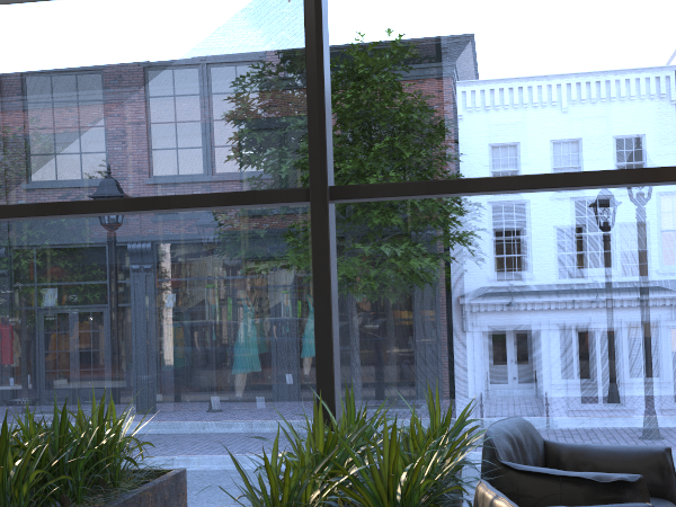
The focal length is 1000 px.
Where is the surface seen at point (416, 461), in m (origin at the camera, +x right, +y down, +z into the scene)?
(0.28, 0.74, 3.56)

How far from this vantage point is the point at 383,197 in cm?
533

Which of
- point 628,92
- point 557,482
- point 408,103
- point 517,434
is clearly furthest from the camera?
point 628,92

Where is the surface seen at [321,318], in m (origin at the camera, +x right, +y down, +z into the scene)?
(-0.09, 0.34, 5.29)

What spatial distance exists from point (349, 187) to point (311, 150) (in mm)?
285

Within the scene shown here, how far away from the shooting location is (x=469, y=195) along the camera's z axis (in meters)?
5.37

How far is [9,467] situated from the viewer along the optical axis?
3.97 m

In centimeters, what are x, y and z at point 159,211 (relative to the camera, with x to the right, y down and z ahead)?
(-100, -24, 559)

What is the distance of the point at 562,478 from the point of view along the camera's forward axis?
13.7 feet

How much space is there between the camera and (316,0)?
5.39 m

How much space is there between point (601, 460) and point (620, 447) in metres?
0.12

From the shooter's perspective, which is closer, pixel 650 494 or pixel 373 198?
pixel 650 494

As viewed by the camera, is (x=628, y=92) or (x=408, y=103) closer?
(x=408, y=103)

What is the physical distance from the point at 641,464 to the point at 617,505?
3.38 ft

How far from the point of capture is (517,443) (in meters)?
4.68

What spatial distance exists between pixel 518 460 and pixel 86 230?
18.4 meters

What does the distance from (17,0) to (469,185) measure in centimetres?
279

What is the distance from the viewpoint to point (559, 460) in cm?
492

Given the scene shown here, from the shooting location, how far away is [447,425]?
16.3 ft

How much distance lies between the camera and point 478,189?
17.2ft

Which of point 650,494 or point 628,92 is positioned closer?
point 650,494

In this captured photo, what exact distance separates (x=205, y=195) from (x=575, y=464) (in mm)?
2393

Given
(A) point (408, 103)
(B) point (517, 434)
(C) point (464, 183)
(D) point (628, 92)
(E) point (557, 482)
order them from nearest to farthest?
(E) point (557, 482) → (B) point (517, 434) → (C) point (464, 183) → (A) point (408, 103) → (D) point (628, 92)
